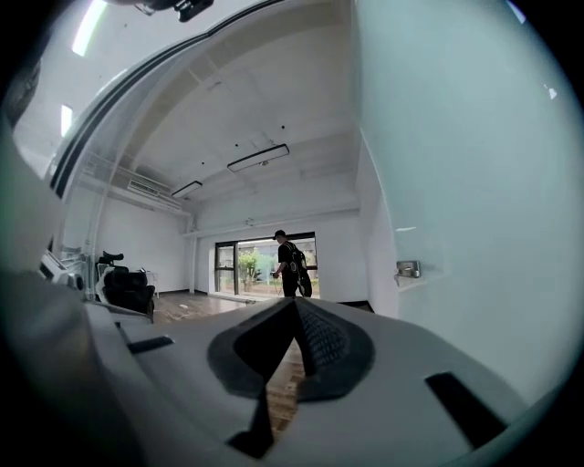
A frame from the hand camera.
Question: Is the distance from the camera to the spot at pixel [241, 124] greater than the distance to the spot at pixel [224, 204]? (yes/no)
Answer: no

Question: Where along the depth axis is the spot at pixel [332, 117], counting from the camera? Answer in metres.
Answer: around 1.89 metres

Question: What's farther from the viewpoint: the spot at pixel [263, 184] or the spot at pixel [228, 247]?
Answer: the spot at pixel [228, 247]

